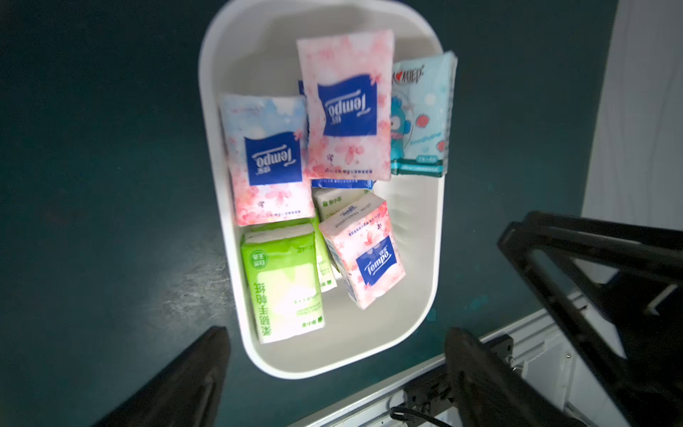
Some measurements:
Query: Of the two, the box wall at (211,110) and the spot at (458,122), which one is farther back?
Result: the spot at (458,122)
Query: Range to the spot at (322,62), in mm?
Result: approx. 127 millimetres
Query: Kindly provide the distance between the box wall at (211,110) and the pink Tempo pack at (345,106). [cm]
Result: approx. 7.1 centimetres
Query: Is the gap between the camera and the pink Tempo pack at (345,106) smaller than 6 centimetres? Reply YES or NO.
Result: NO
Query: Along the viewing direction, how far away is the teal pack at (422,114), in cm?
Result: approx. 15.0 centimetres
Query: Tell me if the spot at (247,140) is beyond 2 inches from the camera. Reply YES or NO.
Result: YES
